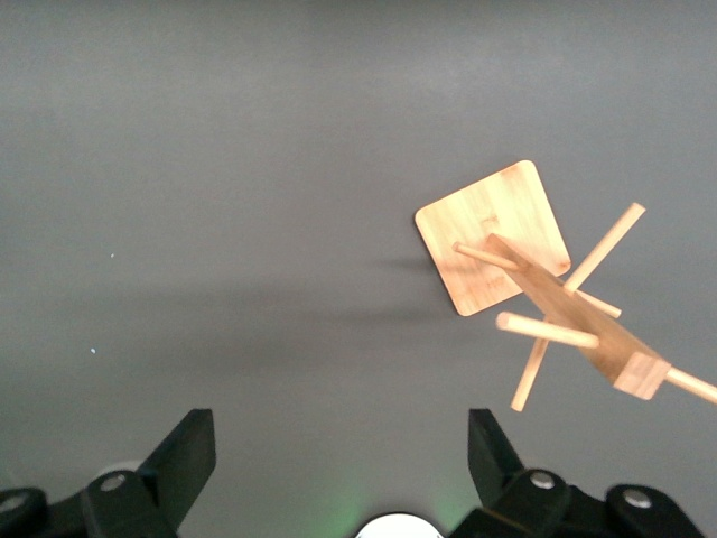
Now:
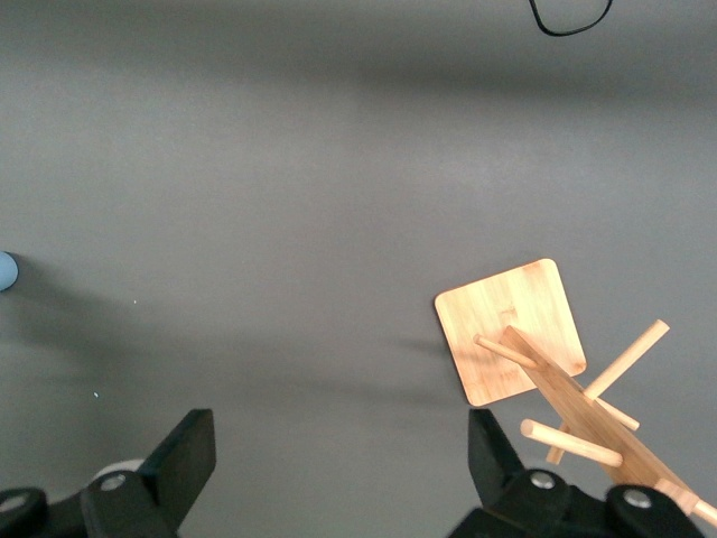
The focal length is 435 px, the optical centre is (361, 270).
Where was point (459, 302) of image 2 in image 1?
[440, 214]
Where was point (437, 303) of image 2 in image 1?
[417, 218]
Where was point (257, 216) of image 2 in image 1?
[221, 151]
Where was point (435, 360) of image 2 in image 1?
[421, 276]
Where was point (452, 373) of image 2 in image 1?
[439, 287]
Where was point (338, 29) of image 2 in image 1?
out of view
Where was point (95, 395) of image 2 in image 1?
[93, 351]
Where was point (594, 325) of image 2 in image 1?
[576, 223]
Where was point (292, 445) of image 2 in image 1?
[293, 374]
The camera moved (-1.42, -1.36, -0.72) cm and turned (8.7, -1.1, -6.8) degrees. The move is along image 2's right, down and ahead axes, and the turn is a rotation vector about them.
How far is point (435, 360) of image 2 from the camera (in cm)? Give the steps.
Same point in image 1: (421, 276)
Lens distortion: small
Without the rotation = (421, 276) rotated by (-8.7, 1.1, 6.8) degrees = (425, 350)
Disparity in x = 425 - 435 = -10 px
Pixels from centre = 425 - 361 = 64 px
Depth = (focal length * move right - pixels from centre * move ahead) / disparity = (435 * (-1.42) - 64 * (-0.72)) / (-10) = (-617.7 - (-46.08)) / (-10) = -571.62 / (-10) = 57.2 cm
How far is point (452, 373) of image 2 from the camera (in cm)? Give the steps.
Same point in image 1: (439, 287)
Lens distortion: small
Without the rotation = (439, 287) rotated by (-8.7, 1.1, 6.8) degrees = (443, 364)
Disparity in x = 443 - 452 = -9 px, too small to triangulate
Depth: about 57.9 cm
